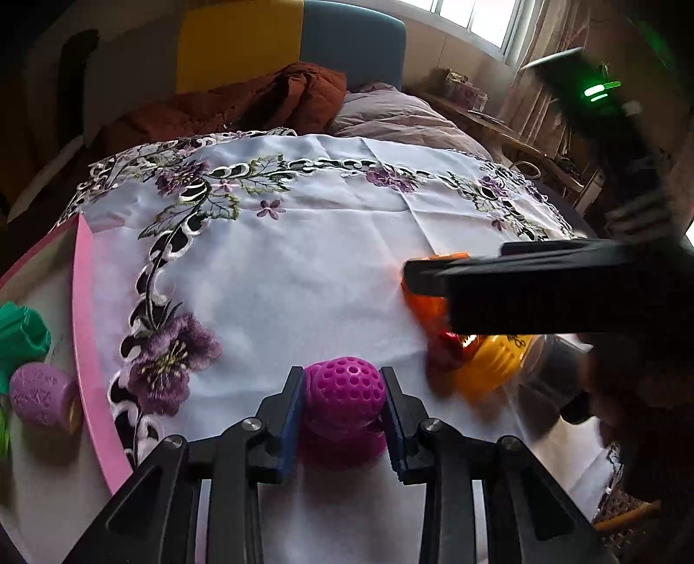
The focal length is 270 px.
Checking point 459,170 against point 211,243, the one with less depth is point 211,243.
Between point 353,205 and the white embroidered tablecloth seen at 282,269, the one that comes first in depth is the white embroidered tablecloth seen at 282,269.
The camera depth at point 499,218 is 27.6 centimeters.
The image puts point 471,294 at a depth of 8.3 centimeters.
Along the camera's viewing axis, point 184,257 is 15.7 centimeters out.
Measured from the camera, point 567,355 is 12.3 centimeters away.
